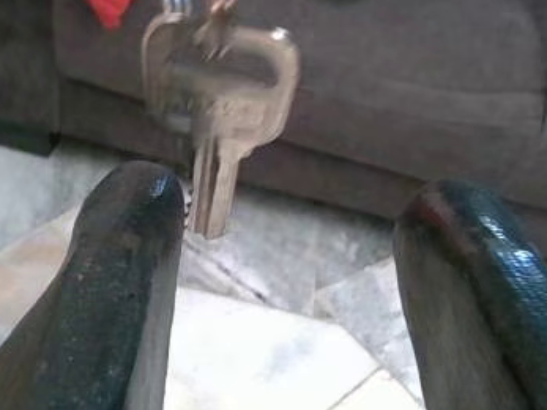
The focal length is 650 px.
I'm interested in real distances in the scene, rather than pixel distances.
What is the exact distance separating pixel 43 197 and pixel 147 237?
3.440 feet

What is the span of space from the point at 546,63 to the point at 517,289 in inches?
37.41

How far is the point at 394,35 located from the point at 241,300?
45.7cm

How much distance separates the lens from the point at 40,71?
95.4 centimetres

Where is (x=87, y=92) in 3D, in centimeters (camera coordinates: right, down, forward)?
(-28.9, -17.4, 96.9)

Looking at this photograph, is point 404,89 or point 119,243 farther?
point 404,89

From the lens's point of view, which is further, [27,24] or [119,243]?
[27,24]

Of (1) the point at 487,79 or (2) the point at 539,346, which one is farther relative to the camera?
(1) the point at 487,79

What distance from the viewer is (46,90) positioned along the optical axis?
982 millimetres

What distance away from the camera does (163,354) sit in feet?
0.28

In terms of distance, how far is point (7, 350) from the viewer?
0.07m

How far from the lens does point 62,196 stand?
3.520 ft

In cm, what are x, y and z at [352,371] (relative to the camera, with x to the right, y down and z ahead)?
(11.5, 24.7, 96.2)

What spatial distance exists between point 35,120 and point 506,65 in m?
0.74

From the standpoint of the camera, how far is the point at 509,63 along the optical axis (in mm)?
906

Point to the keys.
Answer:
(215, 87)

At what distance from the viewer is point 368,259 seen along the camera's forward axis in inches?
44.00

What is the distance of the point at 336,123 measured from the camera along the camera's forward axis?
926 millimetres
